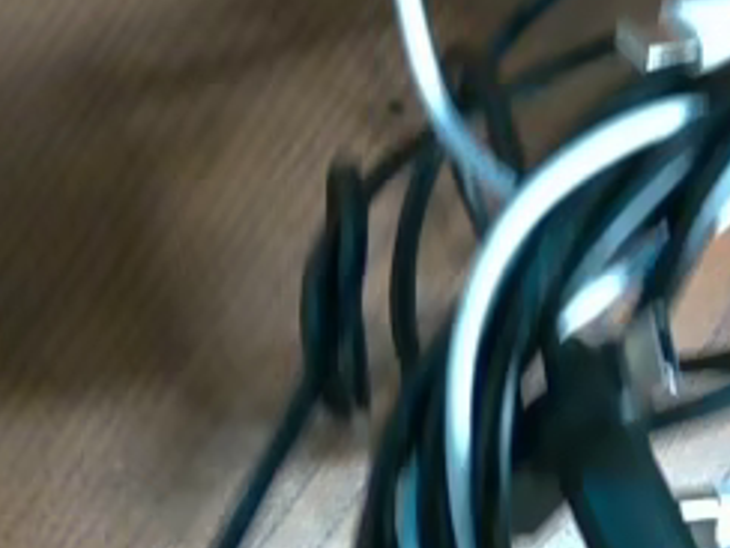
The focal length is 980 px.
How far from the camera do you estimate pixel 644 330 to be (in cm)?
14.1

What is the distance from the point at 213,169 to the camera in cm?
23.7

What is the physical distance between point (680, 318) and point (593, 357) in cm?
12.1

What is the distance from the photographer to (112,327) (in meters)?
0.229

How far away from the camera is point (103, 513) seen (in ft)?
0.736

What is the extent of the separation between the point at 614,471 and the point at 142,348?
12.9cm

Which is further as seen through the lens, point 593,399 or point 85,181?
point 85,181

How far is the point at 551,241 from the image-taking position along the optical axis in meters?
0.140

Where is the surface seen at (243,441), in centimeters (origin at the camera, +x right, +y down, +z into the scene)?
(-2.9, 4.0, 23.1)

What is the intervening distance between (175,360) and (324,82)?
7.7 cm

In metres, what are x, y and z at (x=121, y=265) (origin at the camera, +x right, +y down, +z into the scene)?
(-0.058, -0.002, 0.231)

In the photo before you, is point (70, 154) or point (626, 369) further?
point (70, 154)

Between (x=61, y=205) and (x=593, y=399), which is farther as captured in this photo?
(x=61, y=205)

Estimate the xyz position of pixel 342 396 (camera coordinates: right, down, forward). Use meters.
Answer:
(-0.005, 0.030, 0.235)

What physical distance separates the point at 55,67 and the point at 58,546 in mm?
112

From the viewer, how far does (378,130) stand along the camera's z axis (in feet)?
0.801

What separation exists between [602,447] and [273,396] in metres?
0.112

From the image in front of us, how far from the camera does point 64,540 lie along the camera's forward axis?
0.222 m

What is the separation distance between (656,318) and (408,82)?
0.402 feet

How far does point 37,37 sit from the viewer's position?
234 mm

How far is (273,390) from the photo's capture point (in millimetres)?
233
